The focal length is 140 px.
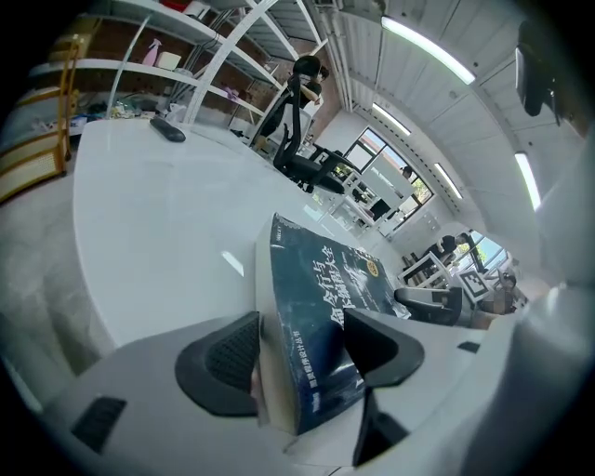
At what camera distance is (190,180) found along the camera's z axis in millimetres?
182

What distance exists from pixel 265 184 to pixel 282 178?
124 millimetres

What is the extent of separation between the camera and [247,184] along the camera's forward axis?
28.1 cm

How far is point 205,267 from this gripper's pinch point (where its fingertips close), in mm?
105

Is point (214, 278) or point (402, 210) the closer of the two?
point (214, 278)

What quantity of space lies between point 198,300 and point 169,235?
77 millimetres

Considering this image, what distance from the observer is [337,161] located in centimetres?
85.2

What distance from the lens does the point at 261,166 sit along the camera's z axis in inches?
15.93

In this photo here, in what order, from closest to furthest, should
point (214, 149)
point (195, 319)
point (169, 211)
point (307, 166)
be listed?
point (195, 319) → point (169, 211) → point (214, 149) → point (307, 166)

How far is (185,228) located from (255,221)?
10.3 cm

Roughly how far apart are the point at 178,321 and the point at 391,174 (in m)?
1.18

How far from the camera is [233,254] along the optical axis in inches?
6.11

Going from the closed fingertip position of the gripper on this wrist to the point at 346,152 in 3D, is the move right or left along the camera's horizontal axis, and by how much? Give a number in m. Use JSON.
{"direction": "right", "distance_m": 1.548}

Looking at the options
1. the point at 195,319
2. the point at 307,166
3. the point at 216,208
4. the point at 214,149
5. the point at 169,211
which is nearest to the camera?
the point at 195,319

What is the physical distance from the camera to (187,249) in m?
0.12

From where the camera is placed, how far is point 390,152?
3658 millimetres

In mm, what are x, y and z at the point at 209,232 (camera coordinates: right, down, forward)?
(-108, -8, 152)

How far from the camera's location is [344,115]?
11.733 ft

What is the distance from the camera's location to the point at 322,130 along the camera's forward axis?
12.738 ft

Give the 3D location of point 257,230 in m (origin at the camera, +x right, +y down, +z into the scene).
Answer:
(-0.063, -0.015, 0.208)

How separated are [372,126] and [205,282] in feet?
18.08

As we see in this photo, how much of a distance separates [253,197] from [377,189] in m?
0.97

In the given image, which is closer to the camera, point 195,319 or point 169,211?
point 195,319

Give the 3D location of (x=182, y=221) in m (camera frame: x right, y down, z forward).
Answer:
(-0.137, -0.021, 0.136)

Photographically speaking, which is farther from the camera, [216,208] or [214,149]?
[214,149]

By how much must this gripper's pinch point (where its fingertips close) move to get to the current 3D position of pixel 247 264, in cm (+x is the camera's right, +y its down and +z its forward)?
(-6.9, -2.4, 4.8)
